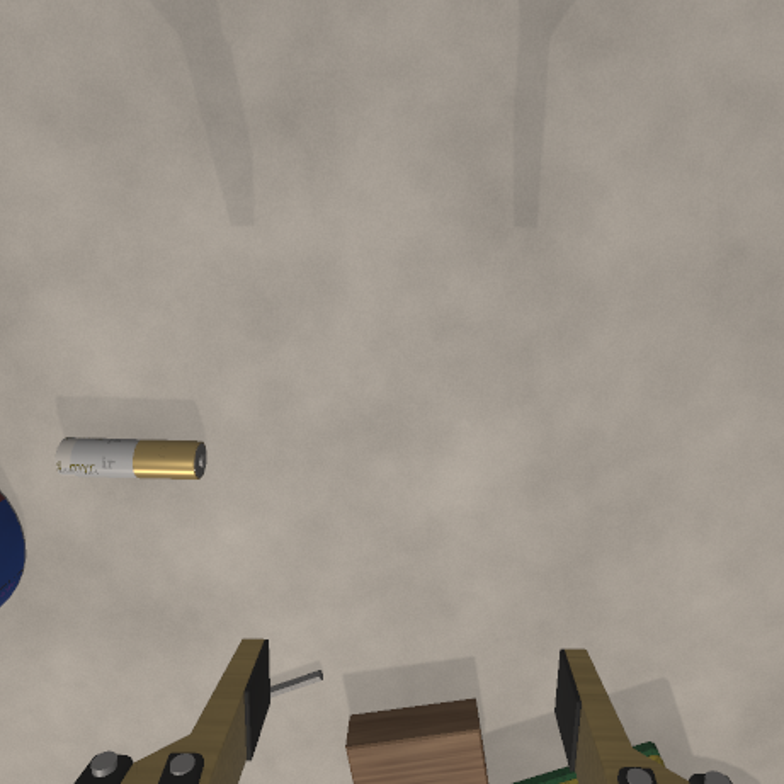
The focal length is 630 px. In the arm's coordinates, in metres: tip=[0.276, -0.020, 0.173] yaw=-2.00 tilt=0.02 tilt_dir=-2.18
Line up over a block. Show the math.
Block: pixel (417, 745)
Going straight down, the gripper lands at: (414, 525)
Offset right in the image ≈ 0.004 m
Offset up in the image ≈ -0.085 m
Image right, in the arm's axes = (cos(yaw), sin(yaw)) = (cos(-2.00), sin(-2.00)) = (-0.416, -0.909)
Image up, in the arm's axes = (-sin(yaw), cos(yaw)) = (0.909, -0.416)
Move = offset right × image right + offset up × image up = 0.004 × (-0.416, -0.909) + (-0.085) × (0.909, -0.416) = (-0.079, 0.032) m
Target = tip + move = (0.276, -0.020) + (-0.079, 0.032) = (0.197, 0.012) m
Distance to move = √((-0.079)² + 0.032²) = 0.085 m
Lined up before moving (within 0.02 m)? 0.085 ≥ 0.02, so no
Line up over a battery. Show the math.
Battery: pixel (131, 458)
Going straight down, the gripper lands at: (414, 525)
Offset right in the image ≈ -0.102 m
Offset up in the image ≈ 0.031 m
Image right, in the arm's axes = (cos(yaw), sin(yaw)) = (cos(-2.00), sin(-2.00)) = (-0.416, -0.909)
Image up, in the arm's axes = (-sin(yaw), cos(yaw)) = (0.909, -0.416)
Move = offset right × image right + offset up × image up = -0.102 × (-0.416, -0.909) + 0.031 × (0.909, -0.416) = (0.071, 0.080) m
Target = tip + move = (0.276, -0.020) + (0.071, 0.080) = (0.347, 0.060) m
Distance to move = √(0.071² + 0.080²) = 0.107 m
Lined up before moving (within 0.02 m)? 0.107 ≥ 0.02, so no
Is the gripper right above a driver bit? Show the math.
Driver bit: pixel (296, 682)
Going straight down, the gripper lands at: (414, 525)
Offset right in the image ≈ -0.046 m
Offset up in the image ≈ -0.070 m
Image right, in the arm's axes = (cos(yaw), sin(yaw)) = (cos(-2.00), sin(-2.00)) = (-0.416, -0.909)
Image up, in the arm's axes = (-sin(yaw), cos(yaw)) = (0.909, -0.416)
Move = offset right × image right + offset up × image up = -0.046 × (-0.416, -0.909) + (-0.070) × (0.909, -0.416) = (-0.044, 0.071) m
Target = tip + move = (0.276, -0.020) + (-0.044, 0.071) = (0.232, 0.051) m
Distance to move = √((-0.044)² + 0.071²) = 0.084 m
Lined up (within 0.02 m)? 0.084 ≥ 0.02, so no
